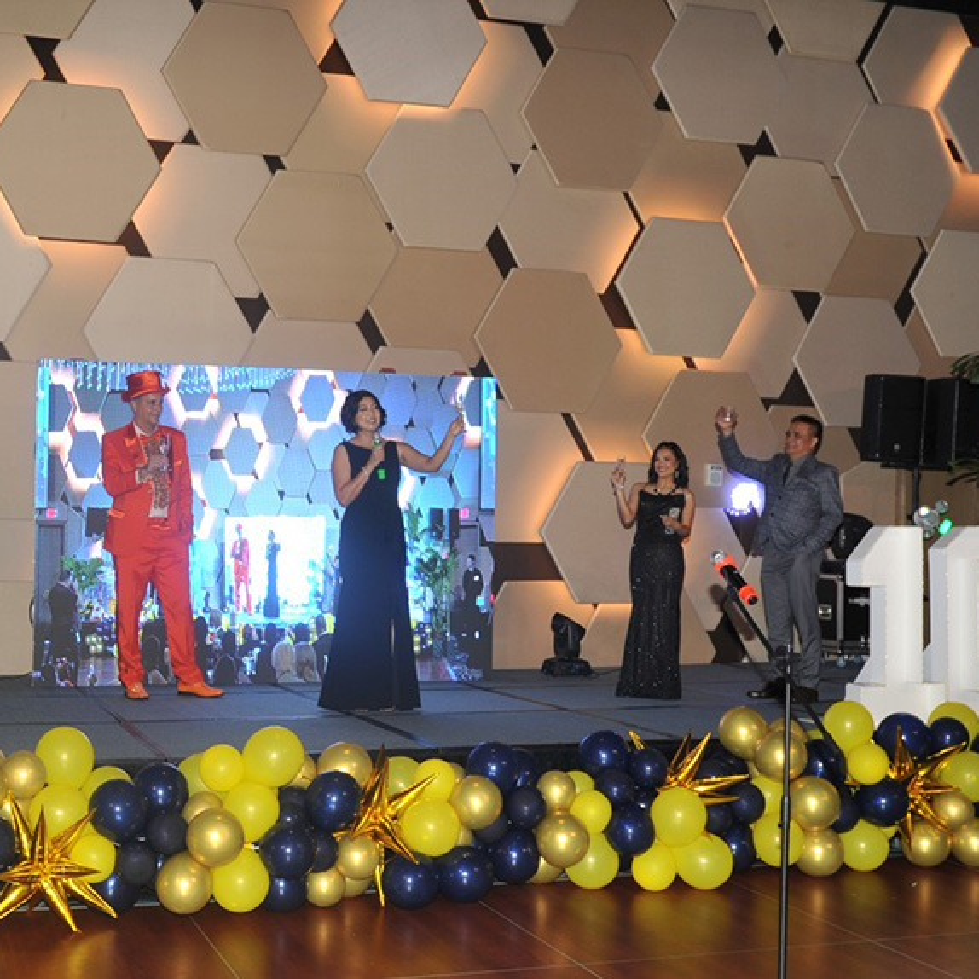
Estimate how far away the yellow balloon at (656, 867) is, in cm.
367.0
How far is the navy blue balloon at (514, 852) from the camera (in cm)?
358.4
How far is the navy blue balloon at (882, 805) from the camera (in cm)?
386.9
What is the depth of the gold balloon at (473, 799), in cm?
352.1
